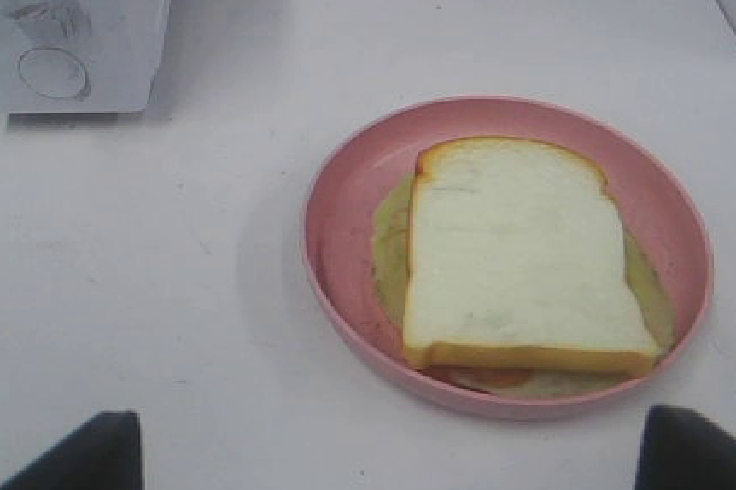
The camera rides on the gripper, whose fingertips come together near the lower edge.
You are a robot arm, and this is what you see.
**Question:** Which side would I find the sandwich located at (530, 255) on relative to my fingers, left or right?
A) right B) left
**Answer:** A

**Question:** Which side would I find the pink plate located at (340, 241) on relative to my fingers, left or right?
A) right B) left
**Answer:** B

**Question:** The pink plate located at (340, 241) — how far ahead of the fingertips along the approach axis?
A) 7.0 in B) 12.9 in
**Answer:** B

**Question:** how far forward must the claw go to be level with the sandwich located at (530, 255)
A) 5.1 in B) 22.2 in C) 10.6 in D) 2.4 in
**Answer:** C

